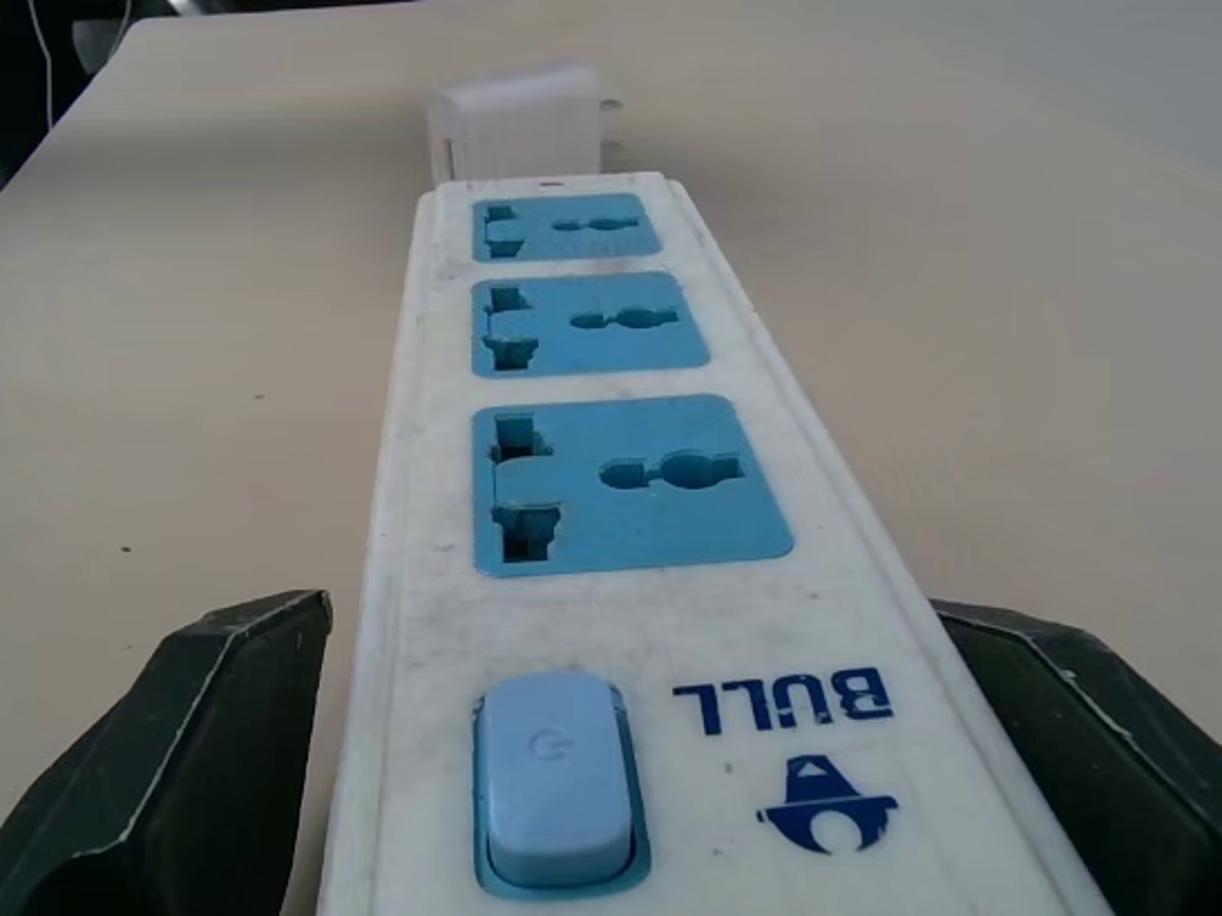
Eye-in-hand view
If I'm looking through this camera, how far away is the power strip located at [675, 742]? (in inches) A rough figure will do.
3 in
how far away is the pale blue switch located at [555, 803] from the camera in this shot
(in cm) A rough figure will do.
7 cm
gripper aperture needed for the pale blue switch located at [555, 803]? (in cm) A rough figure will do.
1 cm
